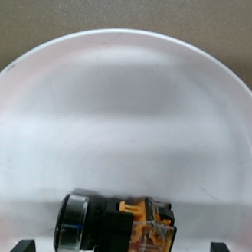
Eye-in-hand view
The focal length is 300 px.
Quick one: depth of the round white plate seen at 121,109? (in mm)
172mm
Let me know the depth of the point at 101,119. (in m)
0.174m
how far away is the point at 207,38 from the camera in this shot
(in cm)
16.0cm
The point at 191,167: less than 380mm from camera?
yes
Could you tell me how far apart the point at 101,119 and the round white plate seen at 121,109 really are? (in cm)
1.3cm
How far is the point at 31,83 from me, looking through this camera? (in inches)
6.6in
